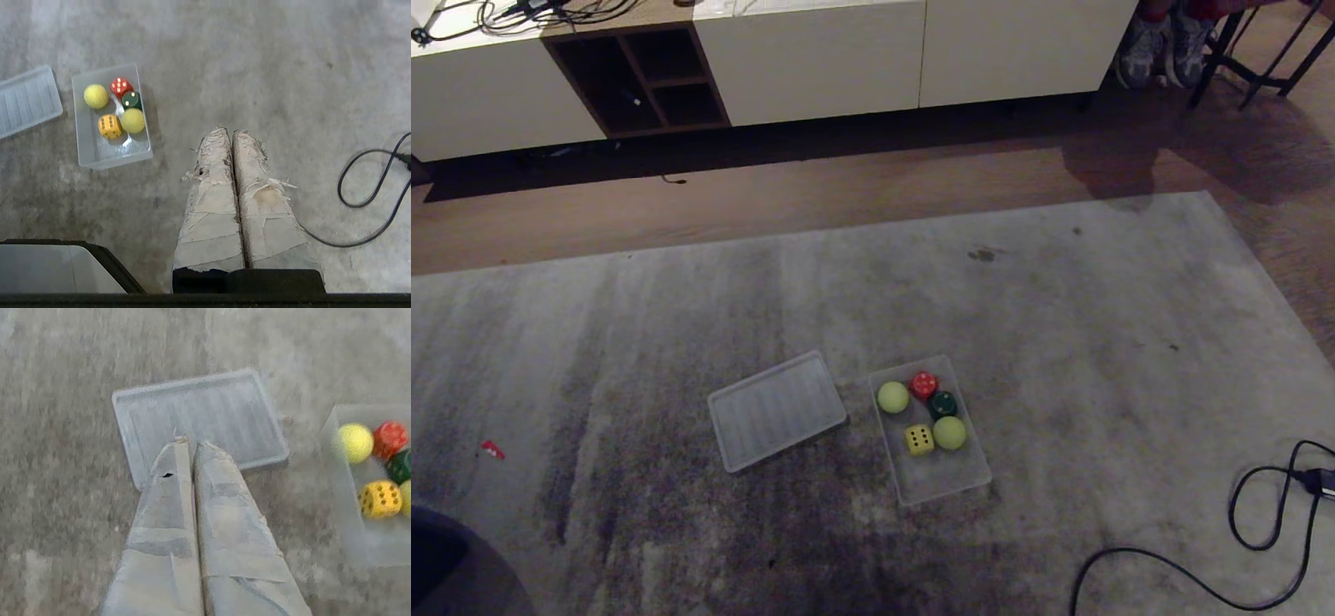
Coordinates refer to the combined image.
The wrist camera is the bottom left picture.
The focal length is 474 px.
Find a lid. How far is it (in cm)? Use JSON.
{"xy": [200, 418], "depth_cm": 81.9}
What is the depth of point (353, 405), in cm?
78.7
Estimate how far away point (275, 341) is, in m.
0.90
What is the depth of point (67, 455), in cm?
77.5
